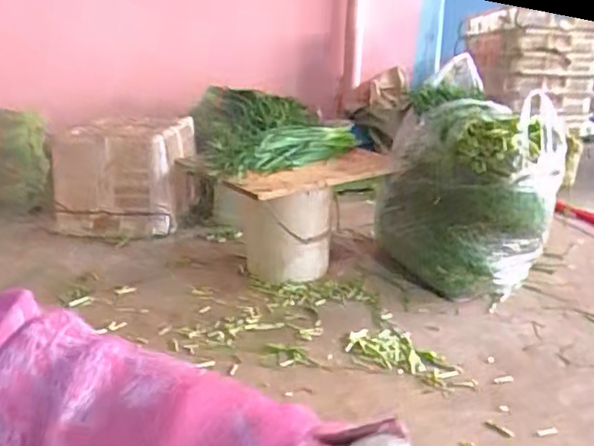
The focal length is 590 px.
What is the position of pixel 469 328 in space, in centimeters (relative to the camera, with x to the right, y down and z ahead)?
(43.0, 26.2, 147.8)

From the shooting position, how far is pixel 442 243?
161.6 cm

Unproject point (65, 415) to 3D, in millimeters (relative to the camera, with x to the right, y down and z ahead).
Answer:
(-70, 58, 178)

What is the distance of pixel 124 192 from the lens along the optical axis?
209.7cm

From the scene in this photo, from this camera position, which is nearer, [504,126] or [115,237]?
[504,126]

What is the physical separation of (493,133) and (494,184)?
13.1 centimetres

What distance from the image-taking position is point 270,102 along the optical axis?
226.6 cm

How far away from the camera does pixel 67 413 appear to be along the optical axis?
178 mm

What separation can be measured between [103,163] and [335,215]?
0.796m

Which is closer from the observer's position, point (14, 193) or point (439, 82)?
point (439, 82)

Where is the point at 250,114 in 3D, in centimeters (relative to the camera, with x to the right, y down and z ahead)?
(-17.6, -41.6, 225.9)

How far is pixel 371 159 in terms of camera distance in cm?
148.9

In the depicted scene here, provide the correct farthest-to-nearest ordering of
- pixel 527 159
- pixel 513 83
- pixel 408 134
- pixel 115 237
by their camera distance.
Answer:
1. pixel 513 83
2. pixel 115 237
3. pixel 408 134
4. pixel 527 159

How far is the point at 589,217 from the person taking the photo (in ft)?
6.796

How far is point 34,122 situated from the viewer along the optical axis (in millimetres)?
2519

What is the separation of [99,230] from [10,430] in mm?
1962

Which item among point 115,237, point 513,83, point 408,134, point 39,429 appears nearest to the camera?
point 39,429

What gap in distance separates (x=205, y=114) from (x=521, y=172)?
147.7 centimetres

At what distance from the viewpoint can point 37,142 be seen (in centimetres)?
251.9

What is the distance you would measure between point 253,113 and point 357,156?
83.8cm

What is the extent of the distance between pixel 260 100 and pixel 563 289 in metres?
1.230

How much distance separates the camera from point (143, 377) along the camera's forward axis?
7.40 inches

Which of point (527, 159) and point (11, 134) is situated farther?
point (11, 134)
